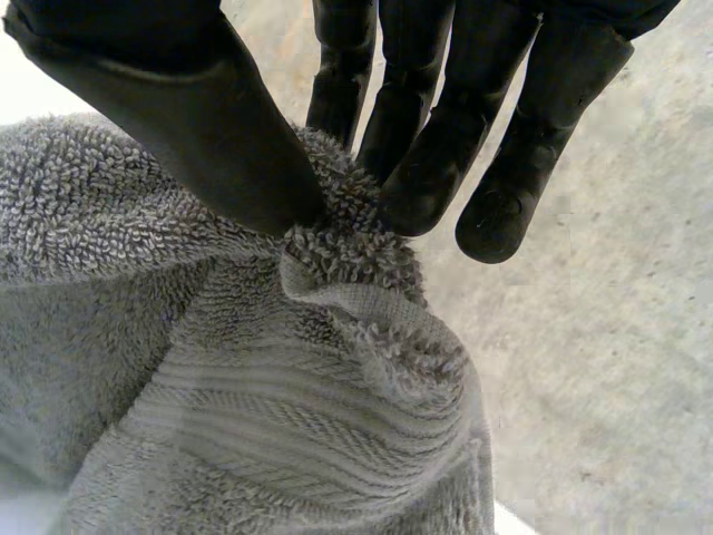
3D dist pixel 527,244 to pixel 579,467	30.0 centimetres
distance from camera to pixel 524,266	60.0 centimetres
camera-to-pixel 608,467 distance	55.6 centimetres
